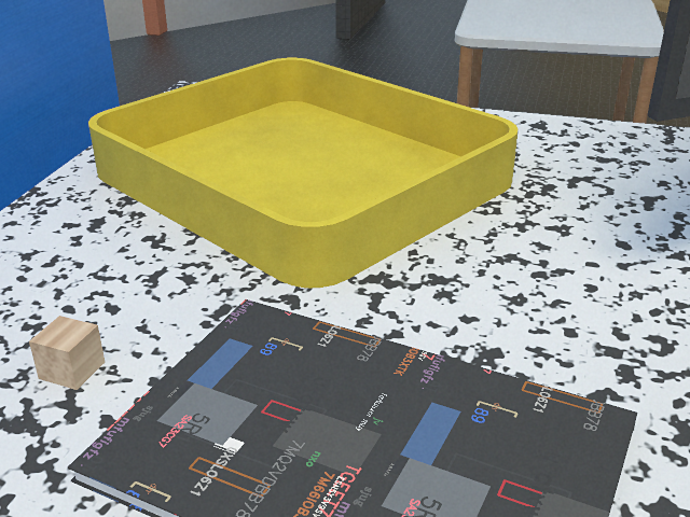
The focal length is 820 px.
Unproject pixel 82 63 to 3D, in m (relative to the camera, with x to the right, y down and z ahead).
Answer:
(-0.262, -0.196, 0.813)

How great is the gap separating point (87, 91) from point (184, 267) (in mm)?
383

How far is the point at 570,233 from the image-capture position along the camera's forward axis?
22.26 inches

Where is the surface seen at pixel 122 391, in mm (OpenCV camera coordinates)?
(-116, 69, 424)

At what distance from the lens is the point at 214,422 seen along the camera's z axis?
0.390 metres

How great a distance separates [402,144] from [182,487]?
40.5cm

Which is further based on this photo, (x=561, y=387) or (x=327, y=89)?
(x=327, y=89)

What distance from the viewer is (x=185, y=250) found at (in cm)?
54.7

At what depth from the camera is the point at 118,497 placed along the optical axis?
36.0 centimetres

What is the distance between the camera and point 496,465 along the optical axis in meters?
0.367

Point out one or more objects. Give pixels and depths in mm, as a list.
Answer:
- tray (304, 165): 655 mm
- cube (67, 352): 412 mm
- book (352, 433): 384 mm

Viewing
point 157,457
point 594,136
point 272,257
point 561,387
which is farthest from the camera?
point 594,136

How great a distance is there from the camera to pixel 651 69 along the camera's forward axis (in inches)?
67.67

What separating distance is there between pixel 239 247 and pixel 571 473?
10.22 inches

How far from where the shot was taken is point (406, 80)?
2.902 meters

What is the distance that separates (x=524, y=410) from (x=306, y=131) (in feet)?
1.266

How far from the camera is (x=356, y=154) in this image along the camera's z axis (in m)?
0.673

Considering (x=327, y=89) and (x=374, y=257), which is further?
(x=327, y=89)
